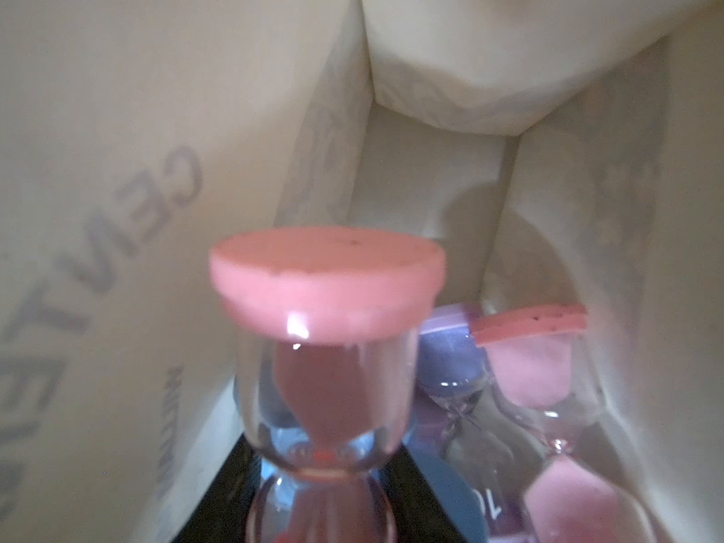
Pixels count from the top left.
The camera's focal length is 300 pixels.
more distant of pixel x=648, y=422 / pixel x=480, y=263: pixel x=480, y=263
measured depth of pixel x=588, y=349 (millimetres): 123
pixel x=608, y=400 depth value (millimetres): 118
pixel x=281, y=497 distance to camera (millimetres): 70
